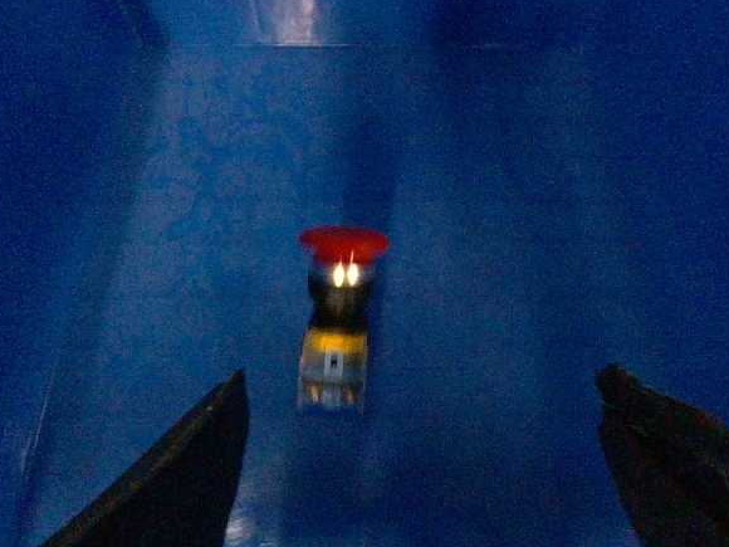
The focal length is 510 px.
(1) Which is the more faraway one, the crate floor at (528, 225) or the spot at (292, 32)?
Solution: The more distant is the spot at (292, 32).
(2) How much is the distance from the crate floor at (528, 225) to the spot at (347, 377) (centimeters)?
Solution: About 15.4 cm.
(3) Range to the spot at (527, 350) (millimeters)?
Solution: I'd say 276 mm.
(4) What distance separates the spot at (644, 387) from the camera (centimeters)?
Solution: Somewhere near 8.9 cm.
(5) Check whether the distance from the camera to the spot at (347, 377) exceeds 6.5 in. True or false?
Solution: true
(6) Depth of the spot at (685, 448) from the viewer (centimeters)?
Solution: Approximately 7.5 cm.
